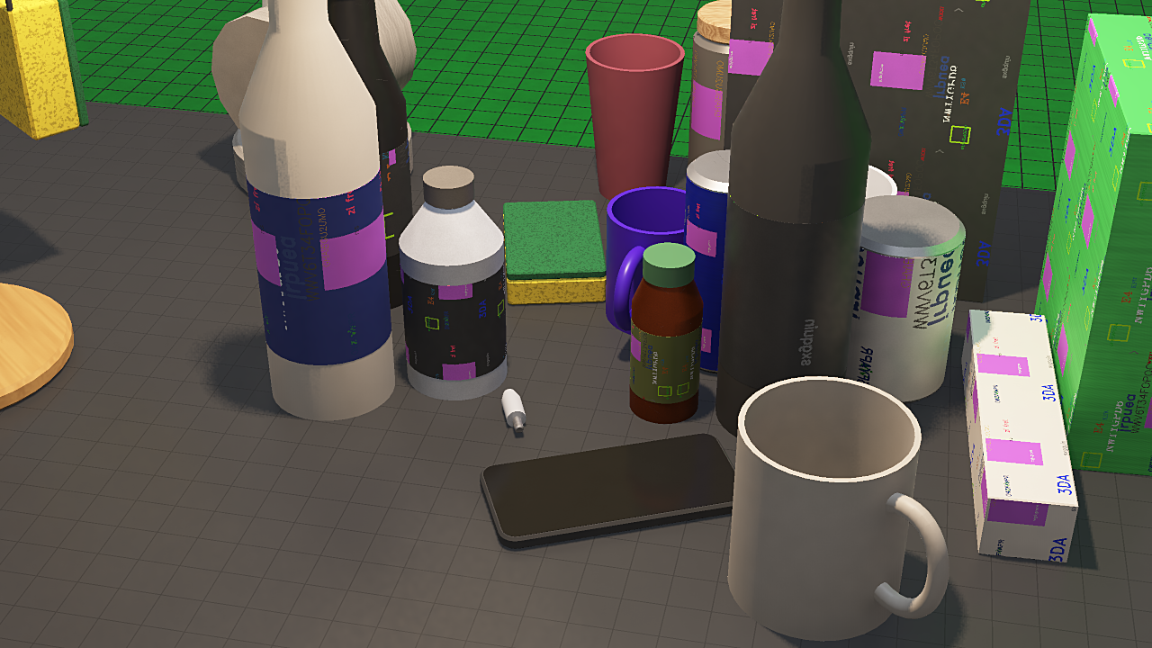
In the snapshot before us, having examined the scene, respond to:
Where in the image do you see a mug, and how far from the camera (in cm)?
[828, 527], 75.5 cm

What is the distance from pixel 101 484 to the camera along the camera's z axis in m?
0.90

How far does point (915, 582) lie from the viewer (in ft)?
2.72

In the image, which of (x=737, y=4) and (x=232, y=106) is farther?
(x=232, y=106)

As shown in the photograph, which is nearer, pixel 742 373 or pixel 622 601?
pixel 622 601

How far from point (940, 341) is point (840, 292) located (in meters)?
0.10

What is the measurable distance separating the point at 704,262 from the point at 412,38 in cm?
36.5

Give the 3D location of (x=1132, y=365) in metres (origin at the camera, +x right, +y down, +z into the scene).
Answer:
(0.306, 0.023, 0.871)

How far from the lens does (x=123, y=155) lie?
1.26m

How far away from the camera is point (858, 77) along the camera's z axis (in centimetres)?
100.7

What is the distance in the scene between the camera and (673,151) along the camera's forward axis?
9.637 ft

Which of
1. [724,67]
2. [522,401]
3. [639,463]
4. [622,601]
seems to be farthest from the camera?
[724,67]

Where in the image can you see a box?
[1017,438]

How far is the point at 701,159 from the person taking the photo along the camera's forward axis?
37.51 inches

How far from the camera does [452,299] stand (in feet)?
3.06

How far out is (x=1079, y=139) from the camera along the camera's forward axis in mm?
939

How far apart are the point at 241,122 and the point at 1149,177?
484 mm

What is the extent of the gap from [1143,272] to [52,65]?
0.67 meters

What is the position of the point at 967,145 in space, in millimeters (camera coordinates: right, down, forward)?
(250, -114, 1014)
